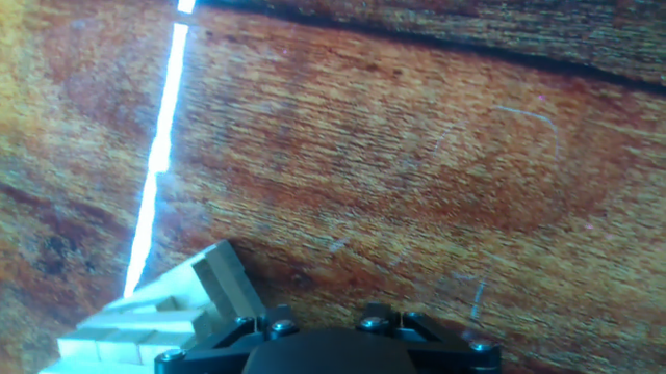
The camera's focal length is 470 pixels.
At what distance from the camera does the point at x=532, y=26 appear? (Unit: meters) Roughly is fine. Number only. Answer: 0.24
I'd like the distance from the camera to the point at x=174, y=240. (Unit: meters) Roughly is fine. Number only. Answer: 0.32
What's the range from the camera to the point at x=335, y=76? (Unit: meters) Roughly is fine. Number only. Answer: 0.27
